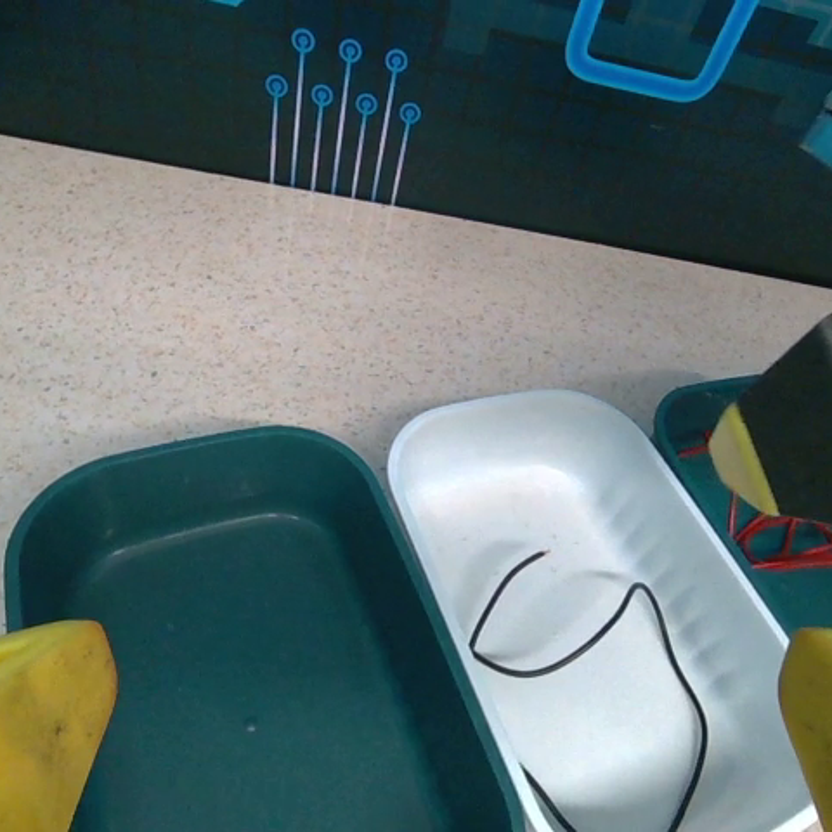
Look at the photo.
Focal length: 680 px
### Estimate the straight-line distance from the gripper tips to the teal tray located at (299,697). No need to be exact.
26 centimeters

### how far is the white tray located at (507,477) off the gripper centerline, left or right? No need to be exact.
right: 4 centimeters

### Say the depth of the white tray located at (507,477). No need to be exact.
43 centimeters

